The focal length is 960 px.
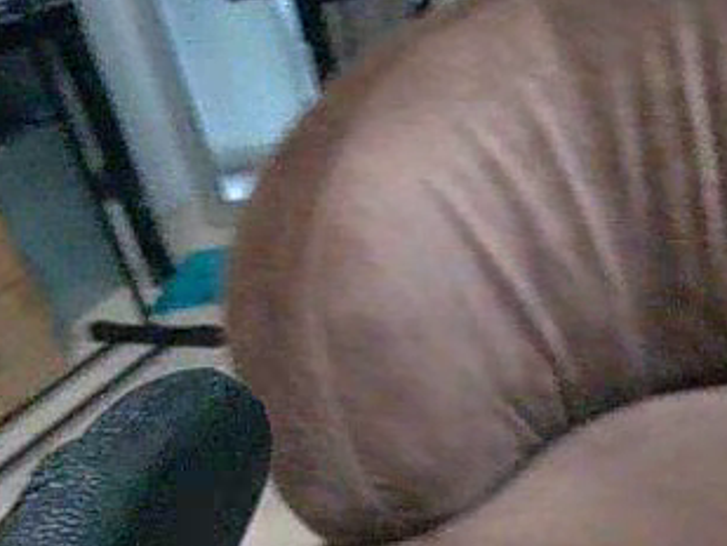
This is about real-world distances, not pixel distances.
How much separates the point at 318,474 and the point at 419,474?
0.072 meters

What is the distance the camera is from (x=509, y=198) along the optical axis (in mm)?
734

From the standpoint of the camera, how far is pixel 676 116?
742 millimetres

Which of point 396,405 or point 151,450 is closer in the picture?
point 151,450

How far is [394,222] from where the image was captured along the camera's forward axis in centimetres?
68.8

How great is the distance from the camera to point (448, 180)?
28.28 inches

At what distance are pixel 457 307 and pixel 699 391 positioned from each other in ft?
0.770

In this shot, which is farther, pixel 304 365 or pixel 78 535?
pixel 304 365

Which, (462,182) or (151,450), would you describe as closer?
(151,450)

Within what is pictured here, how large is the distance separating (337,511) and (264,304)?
0.154 meters

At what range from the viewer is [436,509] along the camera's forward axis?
68.7 centimetres

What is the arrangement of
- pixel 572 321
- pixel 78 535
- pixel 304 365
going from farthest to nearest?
pixel 572 321 → pixel 304 365 → pixel 78 535

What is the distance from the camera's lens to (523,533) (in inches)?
25.35

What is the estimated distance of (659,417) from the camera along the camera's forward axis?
2.442 feet

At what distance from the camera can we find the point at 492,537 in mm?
651

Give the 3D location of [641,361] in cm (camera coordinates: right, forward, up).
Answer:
(23.0, 77.4, -7.3)

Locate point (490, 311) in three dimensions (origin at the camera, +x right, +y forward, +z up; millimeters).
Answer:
(95, 717, -29)

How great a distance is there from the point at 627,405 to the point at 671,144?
216 mm

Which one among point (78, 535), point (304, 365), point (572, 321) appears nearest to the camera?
point (78, 535)

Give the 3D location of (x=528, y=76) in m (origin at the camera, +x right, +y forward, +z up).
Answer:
(0.130, 0.762, 0.154)

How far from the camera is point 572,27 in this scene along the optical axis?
2.538 ft

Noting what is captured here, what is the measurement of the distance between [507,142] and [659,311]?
18.5 centimetres

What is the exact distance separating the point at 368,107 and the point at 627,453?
1.069 ft
